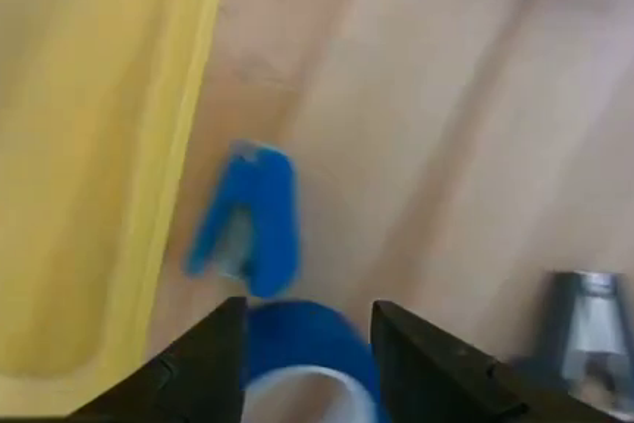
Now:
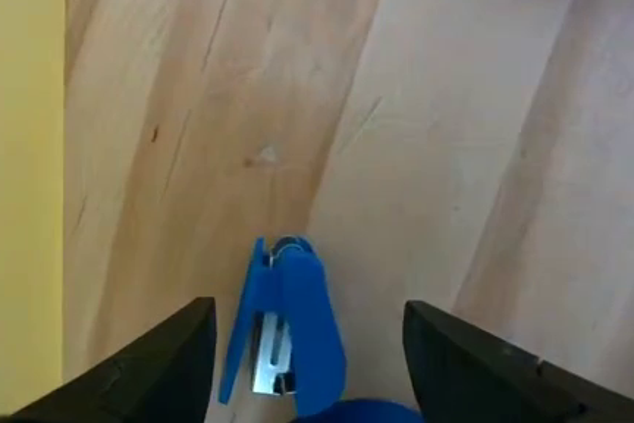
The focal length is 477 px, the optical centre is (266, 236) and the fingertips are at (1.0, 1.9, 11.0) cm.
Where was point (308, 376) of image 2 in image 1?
[265, 266]
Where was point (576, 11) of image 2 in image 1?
[519, 11]
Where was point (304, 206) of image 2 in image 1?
[281, 122]
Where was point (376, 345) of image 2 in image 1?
[324, 255]
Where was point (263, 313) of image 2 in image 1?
[237, 206]
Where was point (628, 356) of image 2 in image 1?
[514, 291]
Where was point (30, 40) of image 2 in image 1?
out of view
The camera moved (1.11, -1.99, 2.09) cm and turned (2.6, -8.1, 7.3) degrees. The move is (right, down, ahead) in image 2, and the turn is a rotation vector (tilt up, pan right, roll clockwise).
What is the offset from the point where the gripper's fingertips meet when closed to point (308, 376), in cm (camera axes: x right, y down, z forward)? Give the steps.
In image 1: (265, 266)
Lens distortion: small
With the camera's turn undone = (265, 266) rotated by (-2.6, 8.1, -7.3) degrees = (338, 284)
Parallax in y = 284 − 376 = -92 px
Pixels from centre = 284 − 236 = 48 px
Depth = (focal length × move down − pixels from centre × move ahead) / parallax = (477 × (-1.99) − 48 × 2.09) / (-92) = (-949.23 − 100.32) / (-92) = -1049.55 / (-92) = 11.4 cm
Right of the camera = (x − centre x) × depth / focal length = (308 − 266) × 11.4 / 477 = 1.0 cm
Down from the camera = (y − centre y) × depth / focal length = (376 − 236) × 11.4 / 477 = 3.3 cm
Offset = (right, down, depth) − fingertips = (1.0, 3.3, 11.4) − (1.0, 1.9, 11.0) = (0.0, 1.4, 0.4) cm
Would closing now pinch that exact spot? maybe
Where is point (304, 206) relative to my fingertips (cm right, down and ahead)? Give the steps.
In image 1: (281, 122)
Lens distortion: small
With the camera's turn undone = (281, 122) rotated by (-2.6, 8.1, -7.3) degrees = (335, 138)
Parallax in y = 138 − 206 = -68 px
Pixels from centre = 138 − 236 = -98 px
Depth = (focal length × move down − pixels from centre × move ahead) / parallax = (477 × (-1.99) − (-98) × 2.09) / (-68) = (-949.23 − (-204.82)) / (-68) = -744.41 / (-68) = 10.9 cm
Right of the camera = (x − centre x) × depth / focal length = (304 − 266) × 10.9 / 477 = 0.9 cm
Down from the camera = (y − centre y) × depth / focal length = (206 − 236) × 10.9 / 477 = -0.7 cm
Offset = (right, down, depth) − fingertips = (0.9, -0.7, 10.9) − (1.0, 1.9, 11.0) = (-0.1, -2.6, -0.1) cm
Would closing now pinch that exact spot? no
